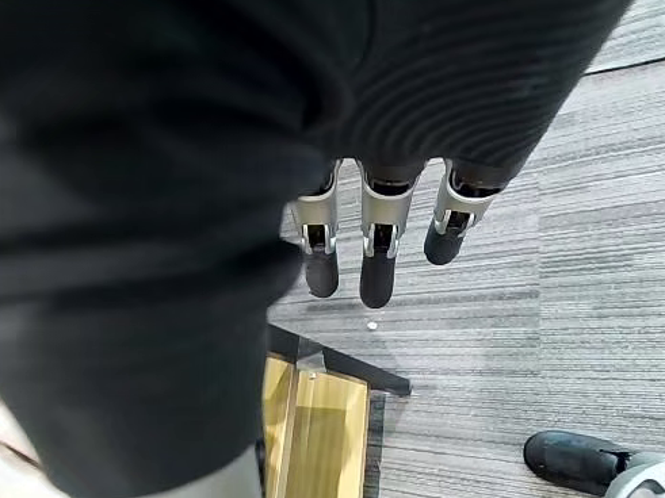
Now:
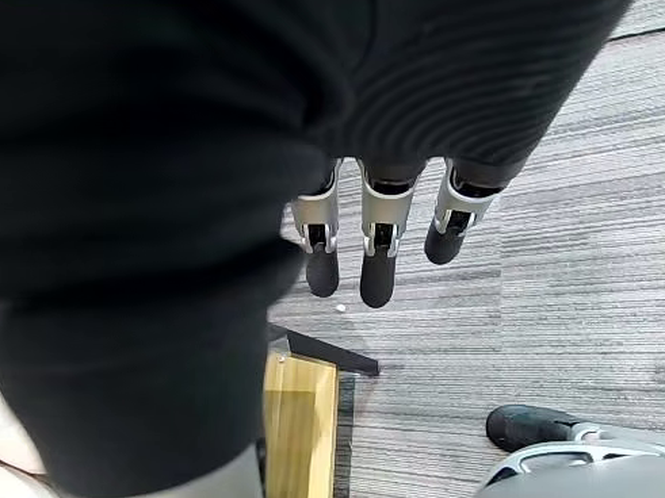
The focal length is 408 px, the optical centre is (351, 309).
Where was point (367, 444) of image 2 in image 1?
[397, 466]
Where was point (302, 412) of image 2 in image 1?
[332, 429]
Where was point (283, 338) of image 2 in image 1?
[318, 355]
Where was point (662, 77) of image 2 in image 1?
out of view
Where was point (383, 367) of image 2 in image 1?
[415, 387]
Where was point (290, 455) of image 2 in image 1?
[319, 473]
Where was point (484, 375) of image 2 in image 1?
[521, 399]
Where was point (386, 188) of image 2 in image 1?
on the gripper
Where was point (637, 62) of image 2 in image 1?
out of view
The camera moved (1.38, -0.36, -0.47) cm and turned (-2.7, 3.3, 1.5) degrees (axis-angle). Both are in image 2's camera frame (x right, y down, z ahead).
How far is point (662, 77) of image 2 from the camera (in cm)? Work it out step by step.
Same point in image 1: out of view, so can't triangulate
Depth by eye ≈ 54.6 cm
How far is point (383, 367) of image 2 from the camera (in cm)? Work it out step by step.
Same point in image 1: (415, 387)
Lens distortion: small
Corrected for the turn = (415, 387) rotated by (2.7, -3.3, -1.5) degrees = (392, 365)
Parallax in x = 392 - 383 = 9 px, too small to triangulate
Depth by eye ≈ 63.5 cm
